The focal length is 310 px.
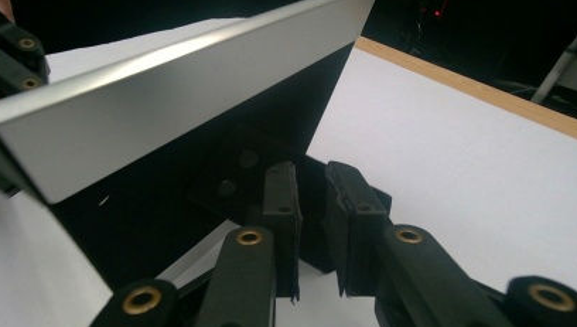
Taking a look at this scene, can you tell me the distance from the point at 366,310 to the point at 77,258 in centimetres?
18.7

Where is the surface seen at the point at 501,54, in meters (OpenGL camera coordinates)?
(0.995, 0.510, -1.446)

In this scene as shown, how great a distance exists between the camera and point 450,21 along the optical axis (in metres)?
1.587

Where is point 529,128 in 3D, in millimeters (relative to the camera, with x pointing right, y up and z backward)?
(262, 38, -336)

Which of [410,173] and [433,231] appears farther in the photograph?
[410,173]

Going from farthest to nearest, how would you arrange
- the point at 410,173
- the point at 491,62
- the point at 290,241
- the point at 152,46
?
the point at 491,62
the point at 152,46
the point at 410,173
the point at 290,241

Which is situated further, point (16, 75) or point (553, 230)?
point (553, 230)

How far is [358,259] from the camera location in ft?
0.255

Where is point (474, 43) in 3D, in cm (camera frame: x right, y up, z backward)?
(91.4, 59.1, -151.9)

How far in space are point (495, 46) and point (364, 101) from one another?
4.865ft

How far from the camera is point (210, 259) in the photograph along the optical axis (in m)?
0.201

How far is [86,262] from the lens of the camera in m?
0.194

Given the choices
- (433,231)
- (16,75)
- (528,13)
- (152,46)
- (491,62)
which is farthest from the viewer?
(491,62)

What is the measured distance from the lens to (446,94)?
381 millimetres

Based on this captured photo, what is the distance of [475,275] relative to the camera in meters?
0.205

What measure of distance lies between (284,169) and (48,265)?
18.9 centimetres

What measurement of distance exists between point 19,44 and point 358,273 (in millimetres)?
182

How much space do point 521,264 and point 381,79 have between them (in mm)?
261

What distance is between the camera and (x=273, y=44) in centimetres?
11.5

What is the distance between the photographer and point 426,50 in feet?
5.705

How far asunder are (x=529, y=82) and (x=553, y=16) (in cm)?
29.7

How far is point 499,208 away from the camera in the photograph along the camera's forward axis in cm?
24.9

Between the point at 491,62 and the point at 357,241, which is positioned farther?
the point at 491,62
